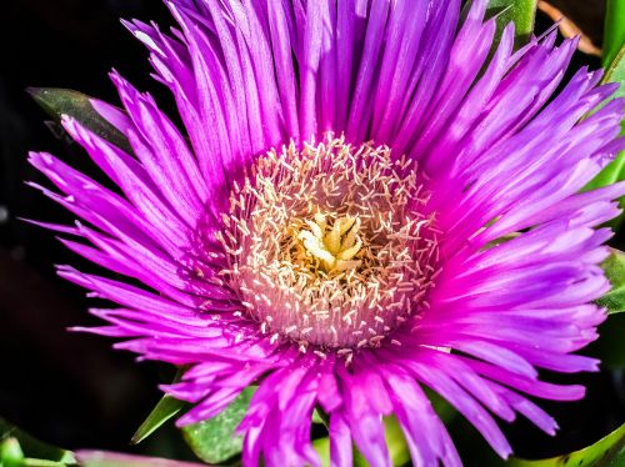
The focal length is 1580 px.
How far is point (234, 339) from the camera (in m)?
0.202
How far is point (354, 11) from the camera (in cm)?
20.8
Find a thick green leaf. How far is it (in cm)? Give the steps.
Pixel: (78, 111)
Opposite edges: (29, 88), (129, 145)
Apparent span = √((129 − 29)² + (145 − 88)²) = 115 px
Actual span ≈ 1.5 cm
Distance from the camera = focal length × actual span / apparent span = 1580 × 1.5 / 115 = 20.6 cm
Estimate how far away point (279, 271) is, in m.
0.219
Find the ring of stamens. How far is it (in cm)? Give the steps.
Pixel: (330, 245)
Opposite edges: (220, 232), (435, 257)
Apparent span = √((435 − 220)² + (257 − 232)²) = 216 px
Actual span ≈ 3.0 cm
Distance from the camera = focal length × actual span / apparent span = 1580 × 3.0 / 216 = 21.9 cm
